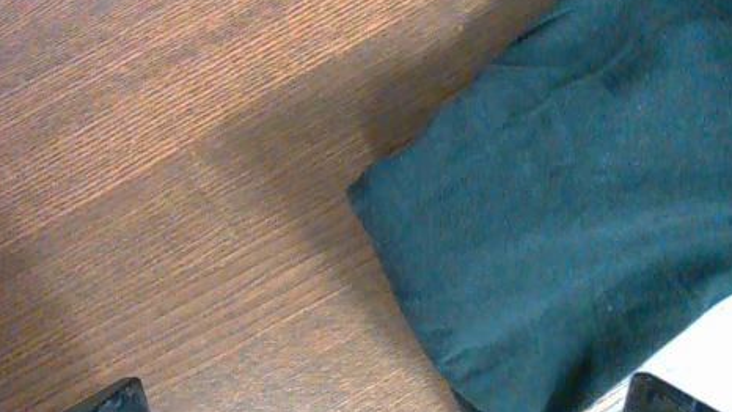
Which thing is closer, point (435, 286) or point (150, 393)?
point (435, 286)

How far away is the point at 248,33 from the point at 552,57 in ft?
0.501

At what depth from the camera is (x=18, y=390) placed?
270 mm

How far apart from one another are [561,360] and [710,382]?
0.093 m

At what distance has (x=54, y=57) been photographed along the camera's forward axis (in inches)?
10.36

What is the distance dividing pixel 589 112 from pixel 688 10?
0.074 metres

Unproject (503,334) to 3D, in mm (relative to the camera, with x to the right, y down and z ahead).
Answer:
(70, 65, 254)

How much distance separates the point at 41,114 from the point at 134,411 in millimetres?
228

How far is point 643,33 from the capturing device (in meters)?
0.249

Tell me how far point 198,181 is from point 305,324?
0.303 feet

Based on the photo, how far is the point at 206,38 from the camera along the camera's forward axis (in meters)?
0.263

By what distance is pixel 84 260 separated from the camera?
10.52 inches

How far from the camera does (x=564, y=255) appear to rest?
9.74 inches

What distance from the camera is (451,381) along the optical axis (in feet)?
0.841

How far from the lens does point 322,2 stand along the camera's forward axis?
263 mm

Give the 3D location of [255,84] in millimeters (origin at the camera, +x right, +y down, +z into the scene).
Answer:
(-56, -62, 264)

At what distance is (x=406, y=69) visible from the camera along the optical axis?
0.867 feet

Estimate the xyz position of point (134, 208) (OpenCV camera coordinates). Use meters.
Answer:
(-0.118, 0.002, 0.266)

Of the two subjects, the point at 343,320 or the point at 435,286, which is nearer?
the point at 435,286

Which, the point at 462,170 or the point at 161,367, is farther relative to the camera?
the point at 161,367

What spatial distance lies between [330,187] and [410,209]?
0.155ft
